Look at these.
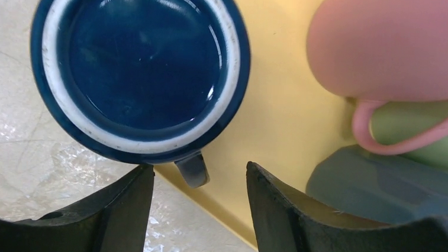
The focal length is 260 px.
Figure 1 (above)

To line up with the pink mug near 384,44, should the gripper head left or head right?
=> Right.
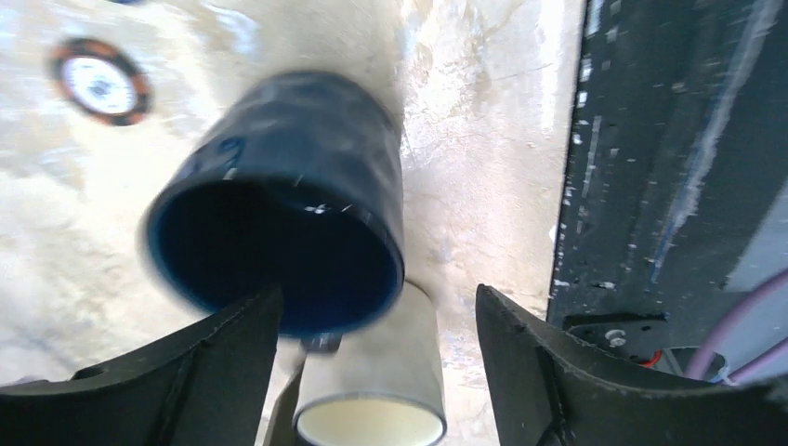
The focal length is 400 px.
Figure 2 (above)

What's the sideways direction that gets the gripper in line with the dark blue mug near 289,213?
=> Left.
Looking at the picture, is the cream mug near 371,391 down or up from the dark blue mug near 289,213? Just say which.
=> Down.
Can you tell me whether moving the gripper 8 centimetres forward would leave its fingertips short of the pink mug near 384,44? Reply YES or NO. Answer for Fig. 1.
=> NO.
